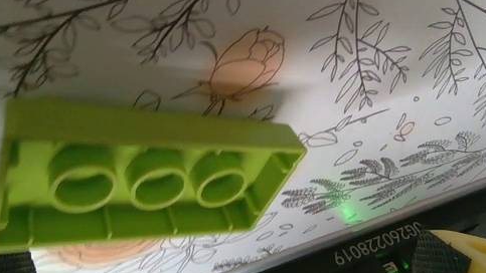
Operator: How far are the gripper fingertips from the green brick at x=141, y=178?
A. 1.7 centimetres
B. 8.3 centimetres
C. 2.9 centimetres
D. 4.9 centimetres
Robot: C
